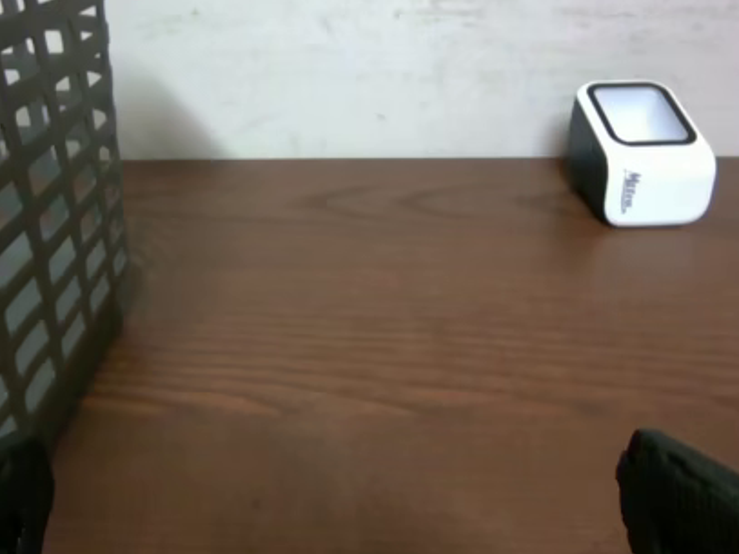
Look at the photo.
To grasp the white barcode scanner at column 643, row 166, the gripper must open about 0.113 metres.
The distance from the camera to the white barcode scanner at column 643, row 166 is 0.457 metres.
